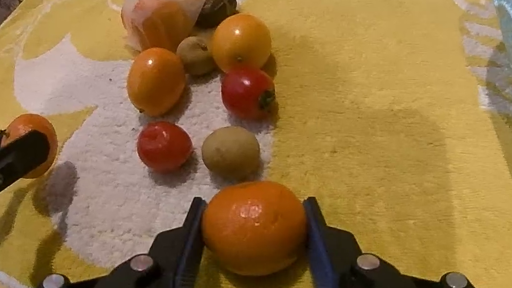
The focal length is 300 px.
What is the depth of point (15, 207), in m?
0.162
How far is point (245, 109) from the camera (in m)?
0.159
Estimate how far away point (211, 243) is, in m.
0.104
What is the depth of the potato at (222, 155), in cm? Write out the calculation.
Physical span ≈ 2.8 cm
Edge pixels: (201, 159), (260, 150)
Apparent span = √((260 − 201)² + (159 − 150)²) = 60 px
Depth = focal length × physical span ÷ apparent span = 300 × 2.8 ÷ 60 = 14.0 cm
